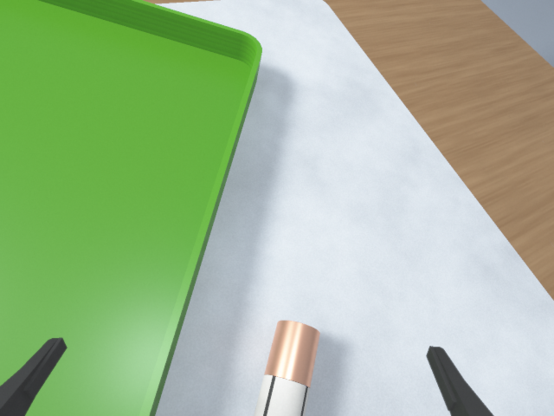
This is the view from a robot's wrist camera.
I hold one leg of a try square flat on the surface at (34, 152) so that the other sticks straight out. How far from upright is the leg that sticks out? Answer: ~0 degrees
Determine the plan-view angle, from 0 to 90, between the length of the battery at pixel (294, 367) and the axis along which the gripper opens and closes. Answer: ~76 degrees
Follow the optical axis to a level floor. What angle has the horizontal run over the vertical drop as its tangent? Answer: ~31 degrees
